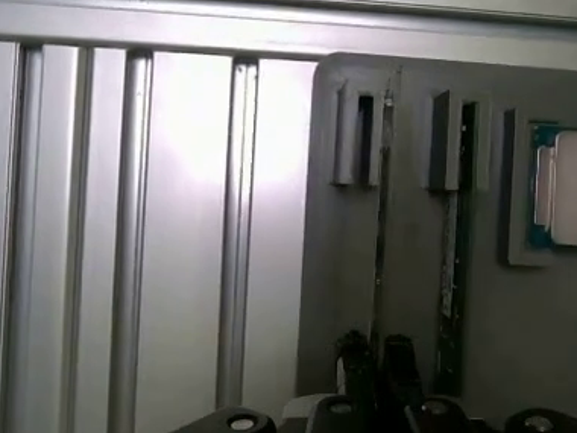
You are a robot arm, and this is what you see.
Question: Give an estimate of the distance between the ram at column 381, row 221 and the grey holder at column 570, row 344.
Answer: About 8.7 centimeters.

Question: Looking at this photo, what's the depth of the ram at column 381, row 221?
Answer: About 21.8 centimeters.

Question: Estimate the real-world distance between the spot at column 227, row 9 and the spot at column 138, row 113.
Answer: About 5.2 centimeters.

